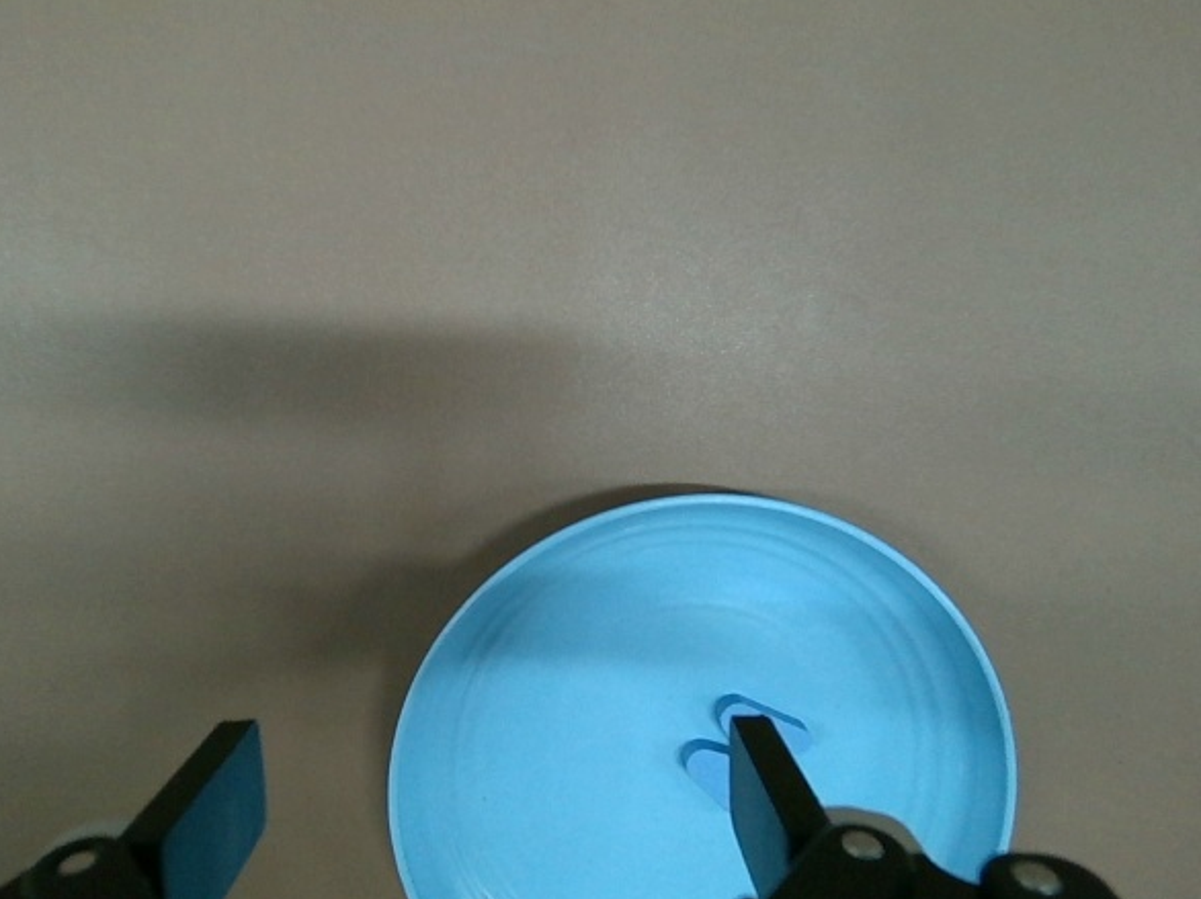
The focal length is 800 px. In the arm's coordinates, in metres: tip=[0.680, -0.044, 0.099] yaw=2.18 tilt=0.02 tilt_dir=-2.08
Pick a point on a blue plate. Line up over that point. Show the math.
Blue plate: pixel (556, 775)
Where the gripper would land: (514, 602)
Offset right in the picture ≈ 0.013 m
Offset up in the picture ≈ -0.063 m
Picture right, in the arm's axes = (cos(yaw), sin(yaw)) = (cos(2.18), sin(2.18)) = (-0.572, 0.820)
Picture up, in the arm's axes = (-sin(yaw), cos(yaw)) = (-0.820, -0.572)
Move = offset right × picture right + offset up × picture up = 0.013 × (-0.572, 0.820) + (-0.063) × (-0.820, -0.572) = (0.044, 0.047) m
Target = tip + move = (0.680, -0.044) + (0.044, 0.047) = (0.724, 0.003) m
Distance to move = √(0.044² + 0.047²) = 0.064 m
Already lined up (within 0.02 m)? 0.064 ≥ 0.02, so no
